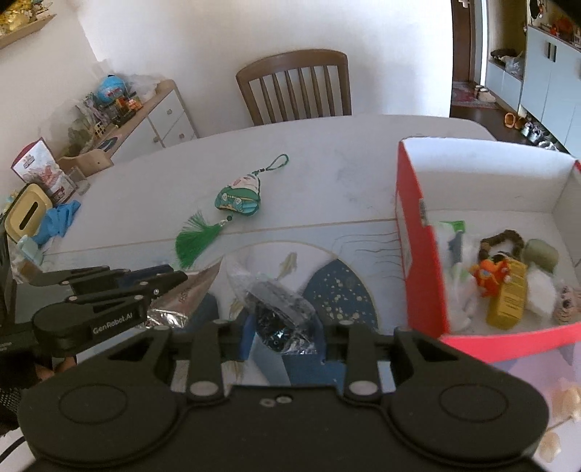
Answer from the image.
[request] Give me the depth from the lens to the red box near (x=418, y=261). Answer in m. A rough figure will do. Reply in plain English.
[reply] From the lens, the red box near (x=418, y=261) is about 0.22 m away.
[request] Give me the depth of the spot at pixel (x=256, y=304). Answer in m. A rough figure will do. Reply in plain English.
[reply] From the lens, the spot at pixel (x=256, y=304) is about 0.14 m away.
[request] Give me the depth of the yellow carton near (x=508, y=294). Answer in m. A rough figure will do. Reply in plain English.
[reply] From the lens, the yellow carton near (x=508, y=294) is about 0.20 m away.
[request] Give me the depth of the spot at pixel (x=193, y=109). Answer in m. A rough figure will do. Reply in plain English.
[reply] From the lens, the spot at pixel (x=193, y=109) is about 1.17 m away.
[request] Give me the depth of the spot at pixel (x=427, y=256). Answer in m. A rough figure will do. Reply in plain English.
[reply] From the lens, the spot at pixel (x=427, y=256) is about 0.18 m away.
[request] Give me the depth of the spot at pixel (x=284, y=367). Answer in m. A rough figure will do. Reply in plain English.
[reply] From the lens, the spot at pixel (x=284, y=367) is about 0.25 m away.
